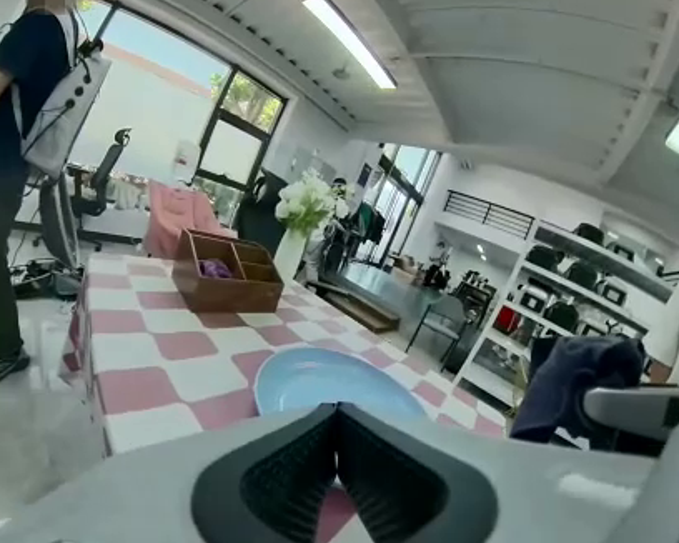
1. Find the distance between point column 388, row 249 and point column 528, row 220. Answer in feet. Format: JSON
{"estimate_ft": 8.9}
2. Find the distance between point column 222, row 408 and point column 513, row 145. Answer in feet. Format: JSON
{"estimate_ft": 12.0}
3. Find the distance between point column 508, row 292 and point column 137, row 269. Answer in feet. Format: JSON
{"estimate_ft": 8.9}
